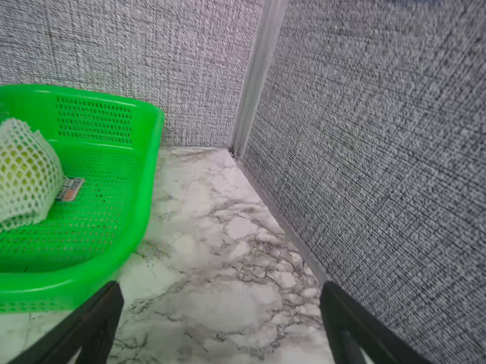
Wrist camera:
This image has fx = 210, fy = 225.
Looking at the apple located at (15, 162) and the green basket located at (147, 178), the one closer to the robot's fingers is the green basket.
